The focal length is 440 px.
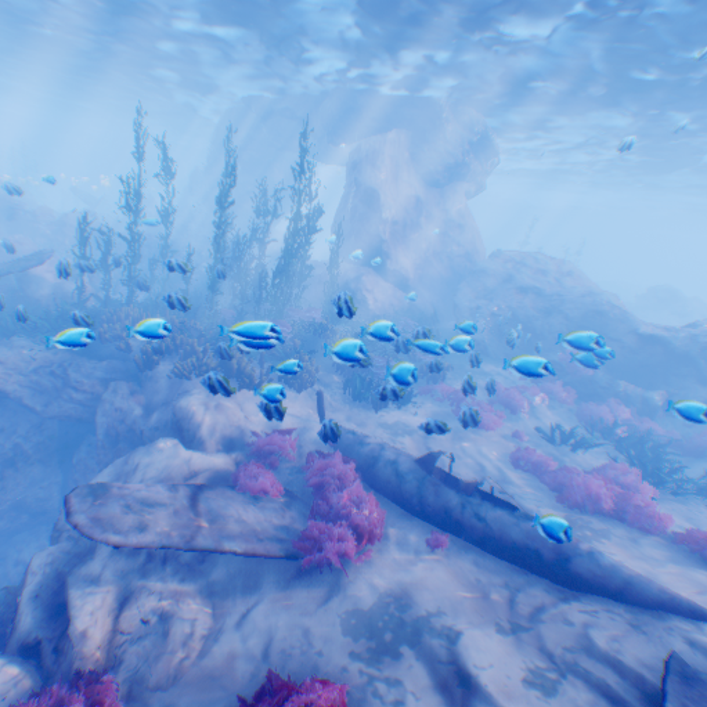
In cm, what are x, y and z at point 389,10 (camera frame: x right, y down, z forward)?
(120, -1186, 1488)

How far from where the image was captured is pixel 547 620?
618cm

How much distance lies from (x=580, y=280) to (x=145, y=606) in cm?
2444

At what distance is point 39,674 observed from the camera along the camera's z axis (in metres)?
5.95

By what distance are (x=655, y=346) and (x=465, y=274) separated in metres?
10.3

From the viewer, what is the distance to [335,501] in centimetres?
851

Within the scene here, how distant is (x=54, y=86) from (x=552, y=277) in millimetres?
43870

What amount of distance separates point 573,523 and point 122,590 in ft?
27.9

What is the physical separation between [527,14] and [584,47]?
10.3 ft

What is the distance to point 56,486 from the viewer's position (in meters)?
13.4

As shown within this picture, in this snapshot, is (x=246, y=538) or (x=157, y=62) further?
(x=157, y=62)

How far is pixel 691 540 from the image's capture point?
910cm

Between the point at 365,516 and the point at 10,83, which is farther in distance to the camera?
the point at 10,83

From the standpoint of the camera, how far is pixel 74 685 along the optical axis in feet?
17.6

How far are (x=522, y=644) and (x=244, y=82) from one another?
3040 cm

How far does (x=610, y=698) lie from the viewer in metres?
4.92

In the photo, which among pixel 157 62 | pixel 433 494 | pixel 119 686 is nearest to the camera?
pixel 119 686

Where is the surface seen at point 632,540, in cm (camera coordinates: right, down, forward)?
(534, 357, 911)

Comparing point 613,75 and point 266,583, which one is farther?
point 613,75

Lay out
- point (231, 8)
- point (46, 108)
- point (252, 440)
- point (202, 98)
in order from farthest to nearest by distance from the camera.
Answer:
point (46, 108) > point (202, 98) > point (231, 8) > point (252, 440)

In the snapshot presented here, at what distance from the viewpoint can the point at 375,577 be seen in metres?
7.14

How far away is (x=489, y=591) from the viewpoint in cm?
688

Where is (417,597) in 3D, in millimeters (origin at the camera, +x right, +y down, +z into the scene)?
(893, 3514, 6668)
